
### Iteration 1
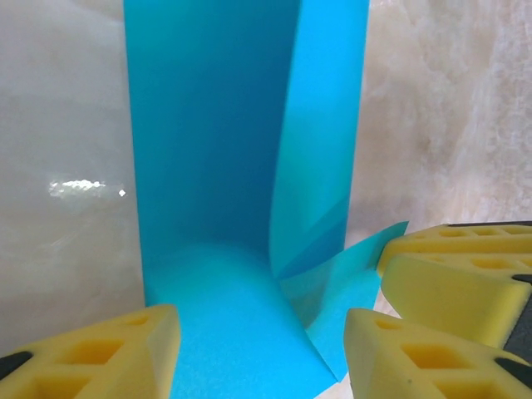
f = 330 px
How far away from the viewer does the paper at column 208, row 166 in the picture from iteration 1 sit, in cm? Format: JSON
{"value_cm": 10.7}


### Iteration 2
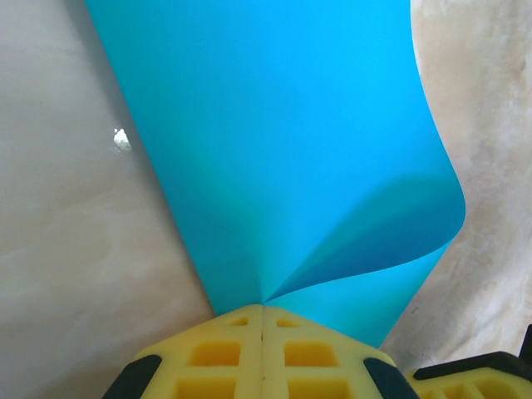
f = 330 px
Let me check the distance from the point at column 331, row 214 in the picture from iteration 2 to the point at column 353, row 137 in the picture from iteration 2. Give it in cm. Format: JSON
{"value_cm": 2.5}

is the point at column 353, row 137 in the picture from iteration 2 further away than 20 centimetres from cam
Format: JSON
{"value": false}


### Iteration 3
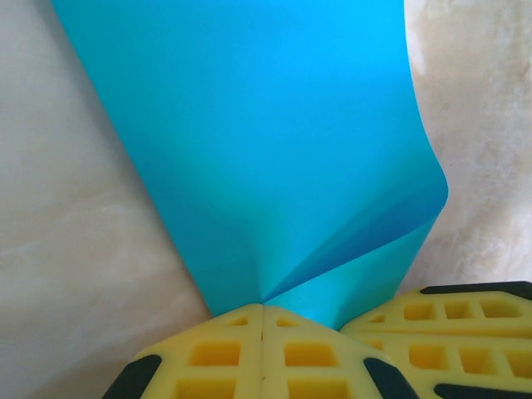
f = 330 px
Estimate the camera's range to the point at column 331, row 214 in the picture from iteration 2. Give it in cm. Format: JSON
{"value_cm": 10.4}


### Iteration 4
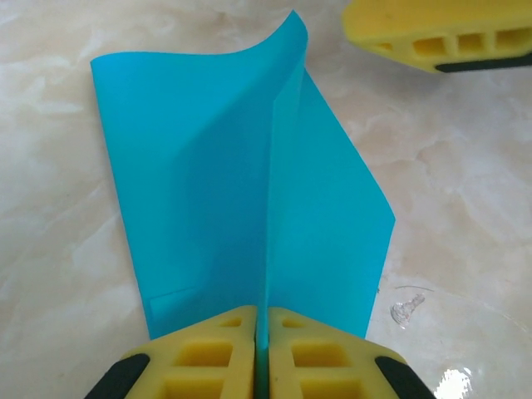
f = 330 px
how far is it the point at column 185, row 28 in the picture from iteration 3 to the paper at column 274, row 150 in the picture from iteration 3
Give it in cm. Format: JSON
{"value_cm": 3.4}

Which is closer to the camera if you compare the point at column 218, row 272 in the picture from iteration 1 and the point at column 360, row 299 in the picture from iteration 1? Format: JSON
{"value": "point at column 218, row 272 in the picture from iteration 1"}

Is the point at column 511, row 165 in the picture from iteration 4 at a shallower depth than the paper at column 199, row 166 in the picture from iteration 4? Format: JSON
{"value": false}

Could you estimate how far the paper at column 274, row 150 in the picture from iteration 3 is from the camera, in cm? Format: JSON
{"value_cm": 8.4}

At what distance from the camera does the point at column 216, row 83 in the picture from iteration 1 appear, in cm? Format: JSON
{"value_cm": 10.6}

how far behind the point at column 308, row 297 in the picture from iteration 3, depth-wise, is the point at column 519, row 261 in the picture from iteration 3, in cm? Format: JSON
{"value_cm": 10.2}

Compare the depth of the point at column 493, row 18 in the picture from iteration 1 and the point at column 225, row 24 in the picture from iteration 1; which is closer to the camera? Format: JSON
{"value": "point at column 225, row 24 in the picture from iteration 1"}

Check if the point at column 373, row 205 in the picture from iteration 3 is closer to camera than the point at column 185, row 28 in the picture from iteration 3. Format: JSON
{"value": false}

